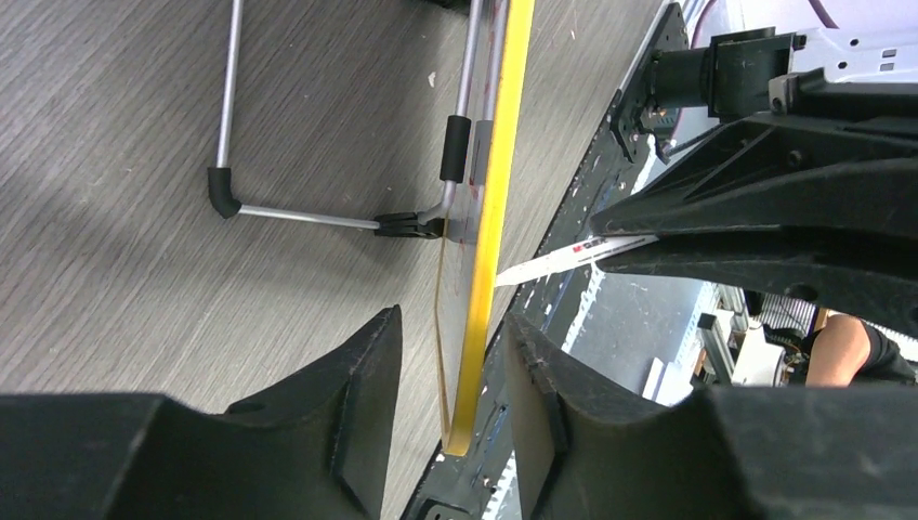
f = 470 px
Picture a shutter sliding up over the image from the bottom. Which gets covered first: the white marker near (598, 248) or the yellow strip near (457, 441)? the yellow strip
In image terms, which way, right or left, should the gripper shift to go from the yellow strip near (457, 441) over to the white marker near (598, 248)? right
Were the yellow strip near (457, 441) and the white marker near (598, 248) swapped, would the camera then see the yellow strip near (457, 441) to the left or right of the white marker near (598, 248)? right
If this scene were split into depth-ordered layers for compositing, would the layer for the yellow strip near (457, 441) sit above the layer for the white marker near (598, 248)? yes
